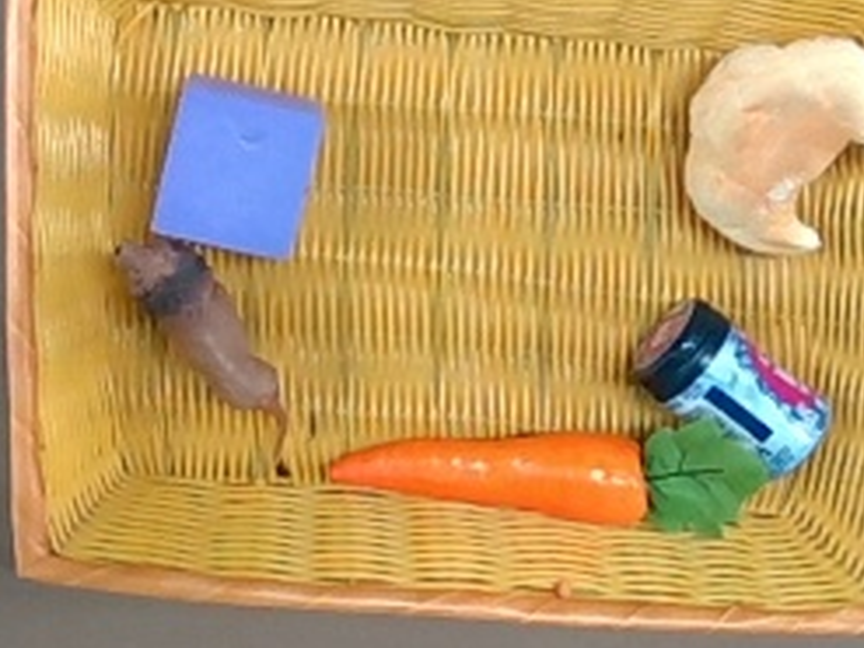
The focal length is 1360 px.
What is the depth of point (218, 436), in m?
0.63
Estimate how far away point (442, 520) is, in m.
0.62
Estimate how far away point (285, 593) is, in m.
0.58
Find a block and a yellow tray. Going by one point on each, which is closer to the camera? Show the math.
Block: pixel (243, 141), depth ≈ 55.5 cm
Yellow tray: pixel (498, 229), depth ≈ 61.9 cm
Comparison: 55.5 < 61.9
Answer: block
